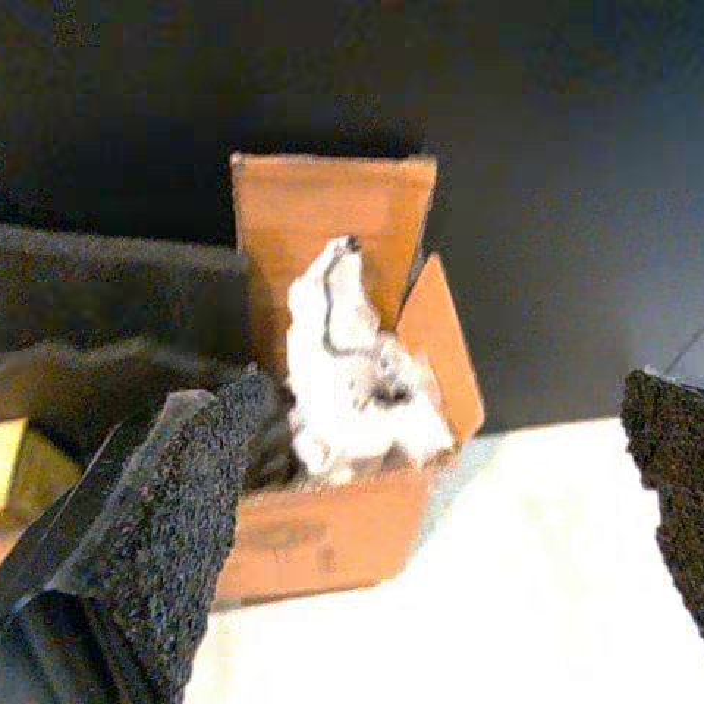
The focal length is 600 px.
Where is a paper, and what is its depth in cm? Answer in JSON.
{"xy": [352, 382], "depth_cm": 46.4}
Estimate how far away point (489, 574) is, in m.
0.729
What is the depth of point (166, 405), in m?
0.087
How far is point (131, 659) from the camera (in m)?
0.066
